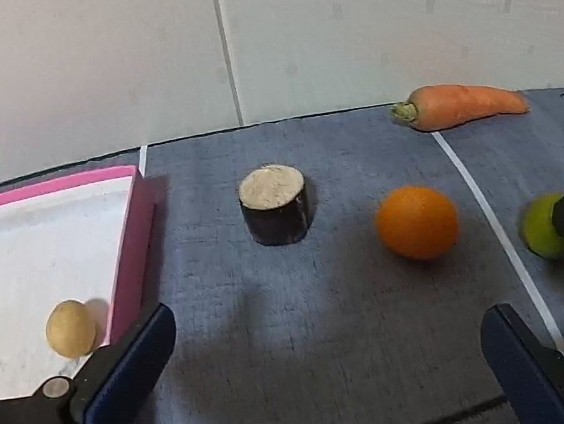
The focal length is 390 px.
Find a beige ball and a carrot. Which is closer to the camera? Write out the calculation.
Beige ball: pixel (71, 325), depth ≈ 14.1 cm
Carrot: pixel (434, 106), depth ≈ 23.5 cm
Compare the depths: 14.1 < 23.5
Answer: beige ball
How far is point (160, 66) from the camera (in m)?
0.223
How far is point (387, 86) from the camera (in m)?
0.267
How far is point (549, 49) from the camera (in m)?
0.265
